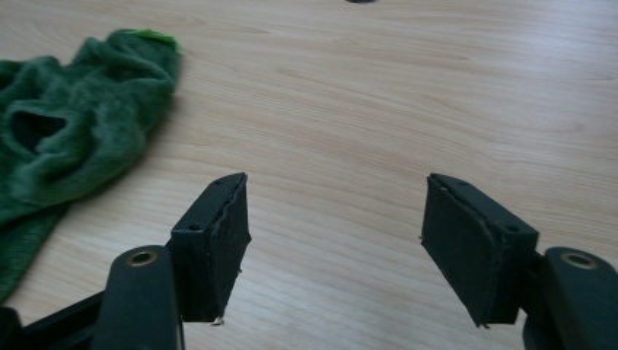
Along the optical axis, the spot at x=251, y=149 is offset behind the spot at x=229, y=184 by 0.11 meters.
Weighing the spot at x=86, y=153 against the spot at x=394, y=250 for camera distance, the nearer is the spot at x=394, y=250.
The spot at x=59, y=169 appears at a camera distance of 0.18 meters.
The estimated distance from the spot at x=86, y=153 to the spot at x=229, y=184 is 0.14 meters.
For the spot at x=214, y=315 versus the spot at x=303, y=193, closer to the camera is the spot at x=214, y=315.
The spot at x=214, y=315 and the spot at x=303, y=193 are 0.11 meters apart.
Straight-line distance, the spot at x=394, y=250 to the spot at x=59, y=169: 0.19 meters.
